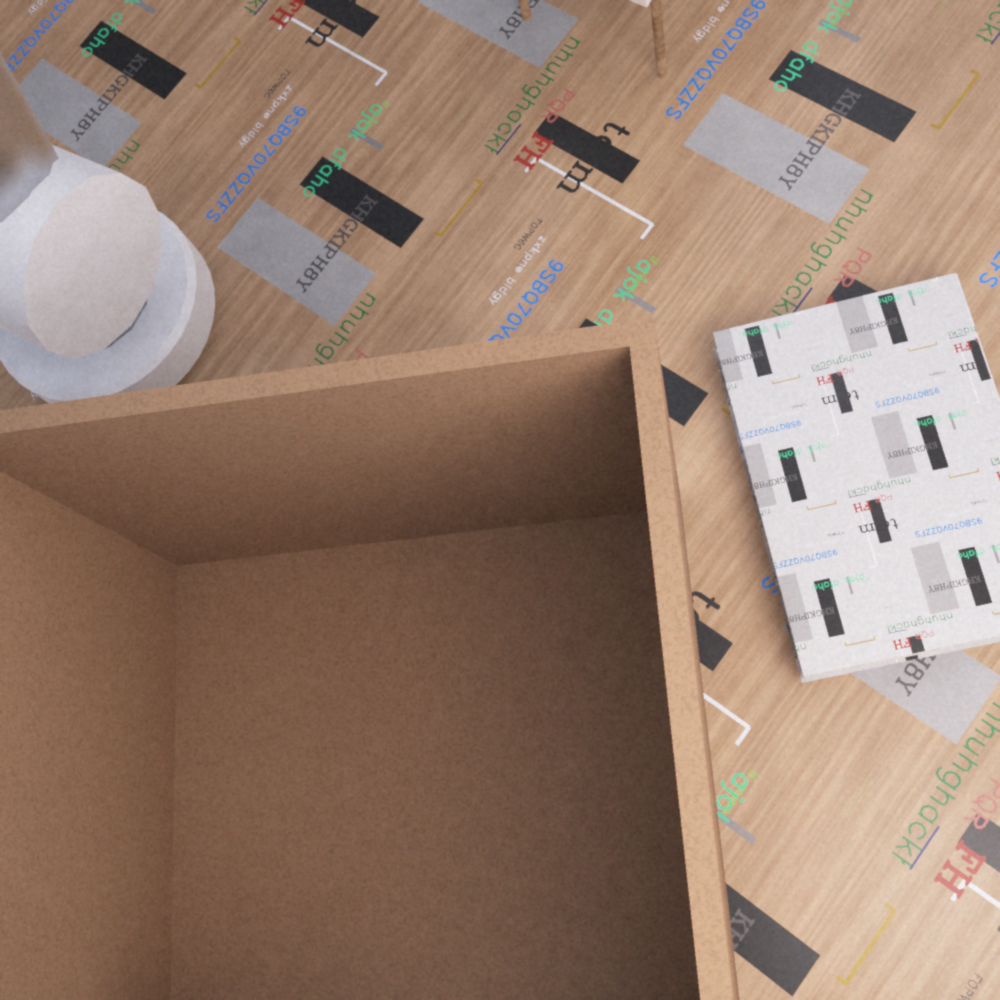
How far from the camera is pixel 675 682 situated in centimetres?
40.4

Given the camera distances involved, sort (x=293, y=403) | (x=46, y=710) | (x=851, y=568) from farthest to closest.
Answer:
1. (x=851, y=568)
2. (x=46, y=710)
3. (x=293, y=403)

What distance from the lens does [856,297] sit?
0.639 m

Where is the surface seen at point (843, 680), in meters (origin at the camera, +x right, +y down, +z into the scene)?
(0.174, 0.092, 0.606)

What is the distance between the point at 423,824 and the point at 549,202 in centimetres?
36.7

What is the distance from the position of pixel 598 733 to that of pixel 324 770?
0.148m

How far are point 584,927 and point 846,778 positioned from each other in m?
0.149

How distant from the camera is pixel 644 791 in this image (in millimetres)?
606

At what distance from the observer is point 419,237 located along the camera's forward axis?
726mm

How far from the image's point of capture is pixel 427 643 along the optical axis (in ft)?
2.129

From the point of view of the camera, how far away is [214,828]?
0.641 metres

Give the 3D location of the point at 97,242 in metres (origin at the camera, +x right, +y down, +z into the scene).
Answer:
(-0.210, -0.134, 0.622)

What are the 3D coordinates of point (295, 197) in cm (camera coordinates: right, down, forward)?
(-12.9, -19.0, 75.1)

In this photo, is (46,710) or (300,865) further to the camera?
(300,865)

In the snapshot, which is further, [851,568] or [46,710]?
[851,568]

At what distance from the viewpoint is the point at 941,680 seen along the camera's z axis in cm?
59.7

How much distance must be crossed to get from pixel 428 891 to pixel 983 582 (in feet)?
1.042

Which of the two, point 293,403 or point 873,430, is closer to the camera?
point 293,403

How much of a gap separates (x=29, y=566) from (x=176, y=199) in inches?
12.62

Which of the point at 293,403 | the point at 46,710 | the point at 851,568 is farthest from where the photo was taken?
the point at 851,568

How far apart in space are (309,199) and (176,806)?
14.68 inches

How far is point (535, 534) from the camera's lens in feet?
2.150

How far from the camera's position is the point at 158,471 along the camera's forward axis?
0.537 m
